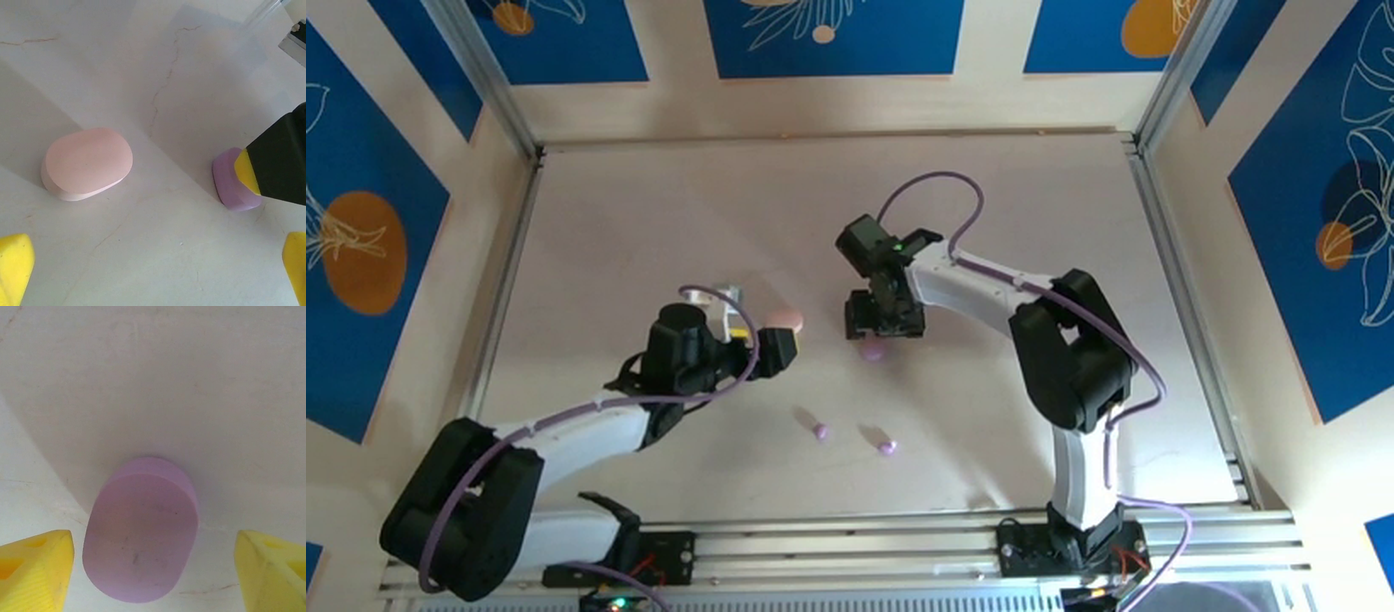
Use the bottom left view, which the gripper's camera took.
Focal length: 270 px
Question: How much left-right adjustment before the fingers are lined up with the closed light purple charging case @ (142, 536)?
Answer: 0.4 centimeters to the left

